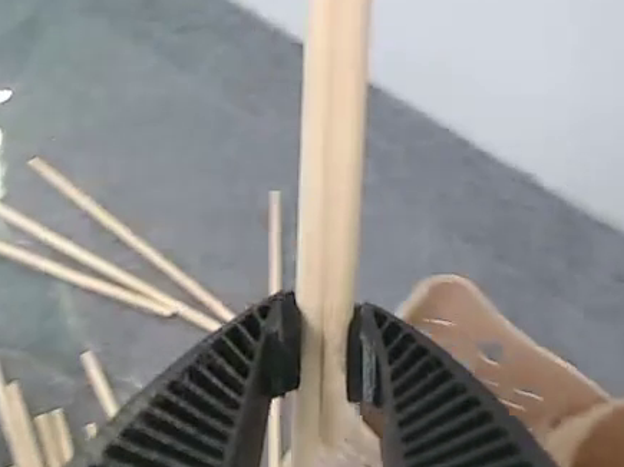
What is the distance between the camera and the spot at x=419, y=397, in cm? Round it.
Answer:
about 10 cm
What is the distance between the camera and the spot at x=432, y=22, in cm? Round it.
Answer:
about 45 cm
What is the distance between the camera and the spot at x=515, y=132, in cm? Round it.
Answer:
about 48 cm
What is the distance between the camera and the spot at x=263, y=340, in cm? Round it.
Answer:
about 12 cm
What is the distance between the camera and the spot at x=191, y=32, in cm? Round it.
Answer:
about 52 cm
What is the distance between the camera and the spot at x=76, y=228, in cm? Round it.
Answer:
about 41 cm
